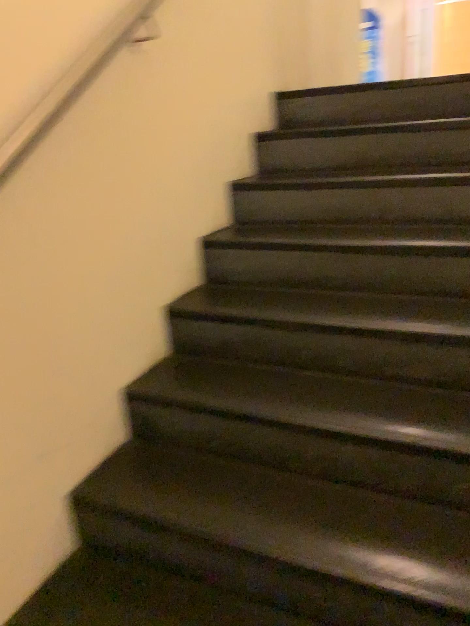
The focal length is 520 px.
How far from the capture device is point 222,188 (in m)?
1.99

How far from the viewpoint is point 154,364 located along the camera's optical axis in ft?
5.44

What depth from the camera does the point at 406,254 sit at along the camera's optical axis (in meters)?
1.63

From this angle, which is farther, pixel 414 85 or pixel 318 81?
pixel 318 81

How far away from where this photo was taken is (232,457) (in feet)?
4.75

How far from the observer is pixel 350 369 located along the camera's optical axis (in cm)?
151

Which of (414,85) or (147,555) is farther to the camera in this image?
(414,85)

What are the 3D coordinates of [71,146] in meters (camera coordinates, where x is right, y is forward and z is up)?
(-0.39, 1.24, 0.38)

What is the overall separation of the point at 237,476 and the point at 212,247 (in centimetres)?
85

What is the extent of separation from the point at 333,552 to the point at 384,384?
20.1 inches

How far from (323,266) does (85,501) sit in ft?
3.32

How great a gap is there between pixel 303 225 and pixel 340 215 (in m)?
0.14

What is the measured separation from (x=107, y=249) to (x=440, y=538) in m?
1.06

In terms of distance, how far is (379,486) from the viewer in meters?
1.27

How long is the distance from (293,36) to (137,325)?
1776mm

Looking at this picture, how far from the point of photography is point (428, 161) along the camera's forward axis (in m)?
2.03

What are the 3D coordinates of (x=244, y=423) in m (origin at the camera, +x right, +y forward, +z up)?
(0.03, 1.42, -0.32)

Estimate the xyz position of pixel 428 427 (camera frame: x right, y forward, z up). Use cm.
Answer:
(46, 124, -29)

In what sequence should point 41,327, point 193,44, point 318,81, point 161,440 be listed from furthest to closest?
point 318,81
point 193,44
point 161,440
point 41,327

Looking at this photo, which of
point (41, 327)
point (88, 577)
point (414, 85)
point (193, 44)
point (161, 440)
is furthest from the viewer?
point (414, 85)

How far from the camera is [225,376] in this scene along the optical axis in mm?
1586

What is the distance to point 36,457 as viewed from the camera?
4.03 ft

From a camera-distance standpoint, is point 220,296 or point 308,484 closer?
point 308,484
